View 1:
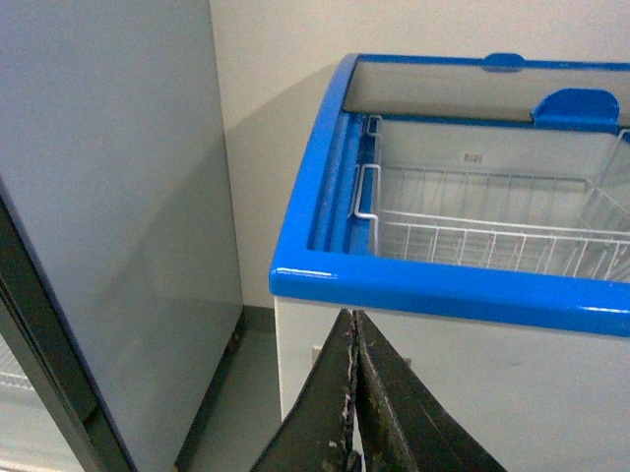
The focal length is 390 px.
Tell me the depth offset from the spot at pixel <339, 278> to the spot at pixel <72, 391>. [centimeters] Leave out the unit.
23.1

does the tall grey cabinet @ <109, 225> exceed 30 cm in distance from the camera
Yes.

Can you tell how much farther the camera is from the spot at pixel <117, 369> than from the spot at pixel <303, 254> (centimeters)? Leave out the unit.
30.4

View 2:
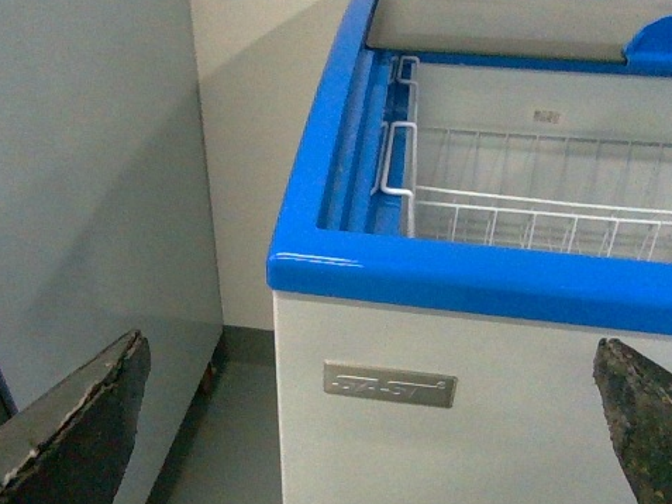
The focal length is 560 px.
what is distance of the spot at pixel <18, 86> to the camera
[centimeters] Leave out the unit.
47.8

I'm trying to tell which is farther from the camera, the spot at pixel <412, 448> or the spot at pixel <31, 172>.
spot at pixel <31, 172>

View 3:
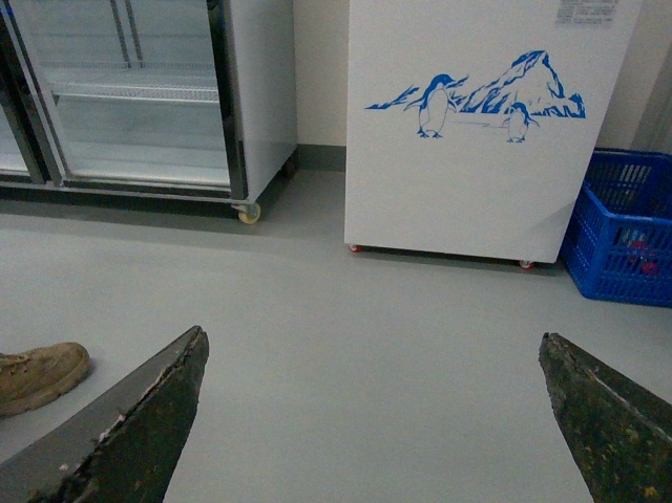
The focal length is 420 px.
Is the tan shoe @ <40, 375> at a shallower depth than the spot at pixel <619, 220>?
Yes.

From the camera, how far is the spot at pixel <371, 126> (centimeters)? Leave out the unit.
87.8

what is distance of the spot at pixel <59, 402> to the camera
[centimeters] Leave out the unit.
70.7

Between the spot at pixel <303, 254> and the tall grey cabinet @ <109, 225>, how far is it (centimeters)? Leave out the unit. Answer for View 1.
36.6

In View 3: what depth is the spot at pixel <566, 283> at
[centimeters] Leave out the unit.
96.1

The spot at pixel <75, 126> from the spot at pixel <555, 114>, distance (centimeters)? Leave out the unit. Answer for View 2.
58.8

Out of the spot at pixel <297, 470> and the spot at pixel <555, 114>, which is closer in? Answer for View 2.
spot at pixel <297, 470>

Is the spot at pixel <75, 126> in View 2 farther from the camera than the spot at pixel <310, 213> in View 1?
Yes.

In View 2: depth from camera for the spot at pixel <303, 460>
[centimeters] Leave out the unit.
35.7

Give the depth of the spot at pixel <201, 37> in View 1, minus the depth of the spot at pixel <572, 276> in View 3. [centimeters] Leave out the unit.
-25.1

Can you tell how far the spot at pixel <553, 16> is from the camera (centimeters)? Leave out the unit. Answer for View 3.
71.5

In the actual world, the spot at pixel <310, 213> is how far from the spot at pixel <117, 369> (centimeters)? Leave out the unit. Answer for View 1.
44.7

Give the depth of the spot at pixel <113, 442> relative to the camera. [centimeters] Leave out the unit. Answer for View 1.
58.3

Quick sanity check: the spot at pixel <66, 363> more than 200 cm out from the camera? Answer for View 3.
No.

